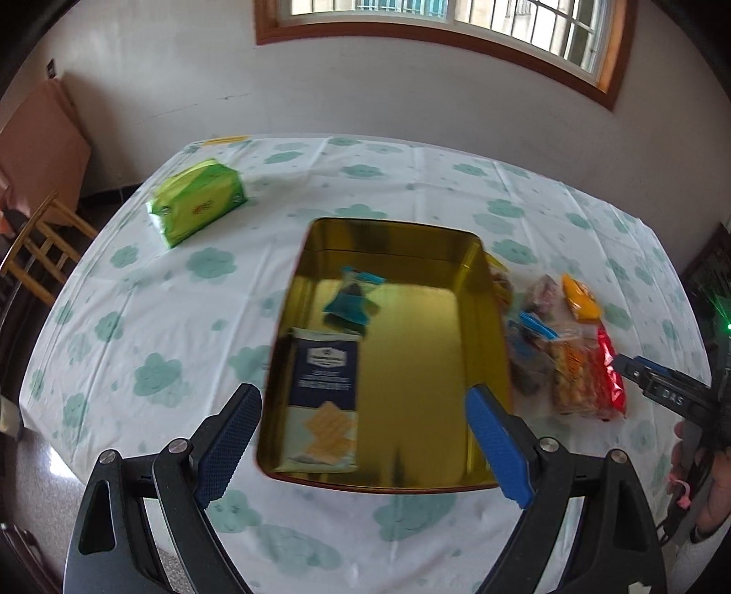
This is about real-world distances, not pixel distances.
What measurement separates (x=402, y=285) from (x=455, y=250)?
0.072 metres

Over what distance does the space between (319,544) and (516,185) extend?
0.591m

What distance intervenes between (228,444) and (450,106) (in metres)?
1.255

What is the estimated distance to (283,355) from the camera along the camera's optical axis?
211 mm

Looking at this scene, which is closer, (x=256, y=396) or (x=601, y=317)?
(x=256, y=396)

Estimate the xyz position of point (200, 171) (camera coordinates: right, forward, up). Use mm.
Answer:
(-224, 305, 190)

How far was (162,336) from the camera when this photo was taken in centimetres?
24.8

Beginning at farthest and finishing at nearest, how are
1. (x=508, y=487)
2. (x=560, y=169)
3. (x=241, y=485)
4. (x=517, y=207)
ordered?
(x=560, y=169)
(x=517, y=207)
(x=241, y=485)
(x=508, y=487)

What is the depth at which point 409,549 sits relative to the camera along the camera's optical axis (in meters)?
0.158

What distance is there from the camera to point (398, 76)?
81.6 cm

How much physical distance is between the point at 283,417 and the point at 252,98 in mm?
1349

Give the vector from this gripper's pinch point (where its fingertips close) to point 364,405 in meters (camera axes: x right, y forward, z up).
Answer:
(0.001, 0.094, -0.044)

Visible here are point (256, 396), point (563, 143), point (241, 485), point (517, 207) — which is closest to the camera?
point (256, 396)

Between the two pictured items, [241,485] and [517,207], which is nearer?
[241,485]

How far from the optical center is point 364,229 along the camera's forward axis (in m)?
0.280

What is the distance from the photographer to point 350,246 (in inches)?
11.77

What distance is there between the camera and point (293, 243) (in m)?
0.321

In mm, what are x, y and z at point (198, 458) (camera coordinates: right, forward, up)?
(-47, 62, -42)

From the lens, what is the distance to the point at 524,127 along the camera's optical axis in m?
0.869

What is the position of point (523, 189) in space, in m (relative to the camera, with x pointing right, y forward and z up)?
(0.299, 0.431, 0.226)

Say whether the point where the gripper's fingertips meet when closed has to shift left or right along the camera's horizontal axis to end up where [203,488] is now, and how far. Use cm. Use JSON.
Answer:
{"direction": "left", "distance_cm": 4.5}

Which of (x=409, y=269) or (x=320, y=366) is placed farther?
(x=409, y=269)

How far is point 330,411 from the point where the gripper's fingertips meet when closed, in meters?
0.087

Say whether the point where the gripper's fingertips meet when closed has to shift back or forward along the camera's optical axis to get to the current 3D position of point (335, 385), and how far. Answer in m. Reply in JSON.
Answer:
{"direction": "forward", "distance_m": 0.083}

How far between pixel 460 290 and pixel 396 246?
0.085 m

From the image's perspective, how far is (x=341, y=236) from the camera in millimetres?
289

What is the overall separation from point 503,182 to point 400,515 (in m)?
0.522
